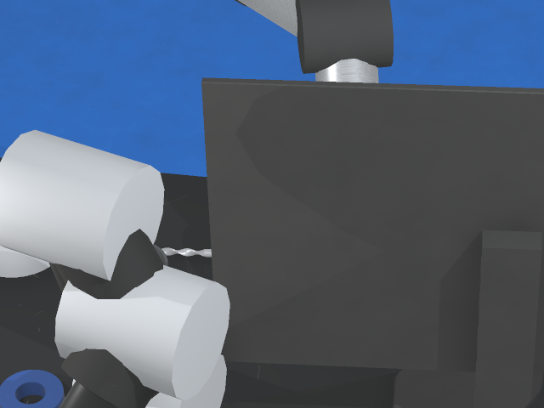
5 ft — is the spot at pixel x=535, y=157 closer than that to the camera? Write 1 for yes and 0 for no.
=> 0
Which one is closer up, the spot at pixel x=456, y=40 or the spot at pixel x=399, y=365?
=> The spot at pixel x=399, y=365
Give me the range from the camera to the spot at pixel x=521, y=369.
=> Approximately 7.1 ft
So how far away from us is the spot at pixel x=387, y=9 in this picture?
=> Approximately 7.2 ft
